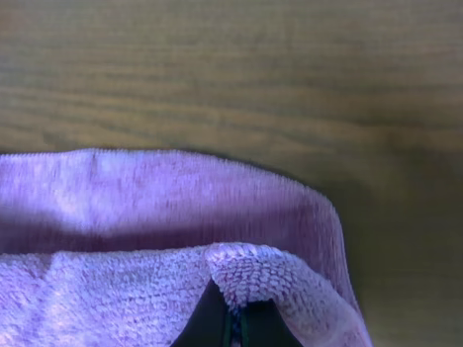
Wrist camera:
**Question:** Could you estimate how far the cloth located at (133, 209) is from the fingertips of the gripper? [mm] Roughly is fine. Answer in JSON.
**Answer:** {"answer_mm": 129}

